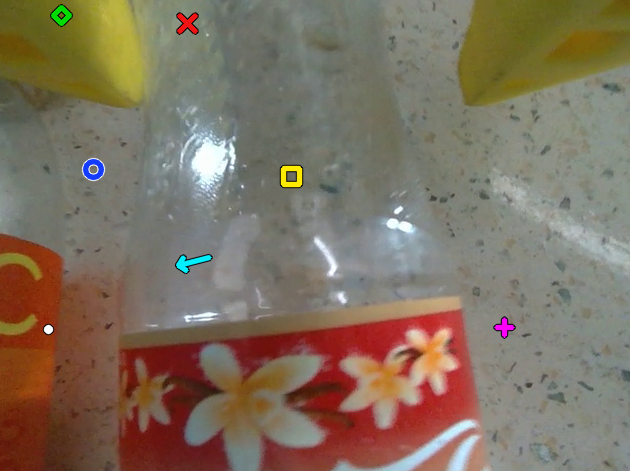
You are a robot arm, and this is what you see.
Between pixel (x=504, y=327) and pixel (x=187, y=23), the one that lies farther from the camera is pixel (x=187, y=23).
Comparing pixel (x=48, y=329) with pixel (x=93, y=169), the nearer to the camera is pixel (x=48, y=329).
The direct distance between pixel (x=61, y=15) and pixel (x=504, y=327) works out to 4.5 inches.
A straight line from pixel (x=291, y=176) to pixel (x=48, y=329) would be 2.8 inches long.
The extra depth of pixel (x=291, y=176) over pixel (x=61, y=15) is 2.1 inches.
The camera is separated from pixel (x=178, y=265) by 4.5 inches.
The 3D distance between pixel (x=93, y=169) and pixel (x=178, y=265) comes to 1.7 inches.
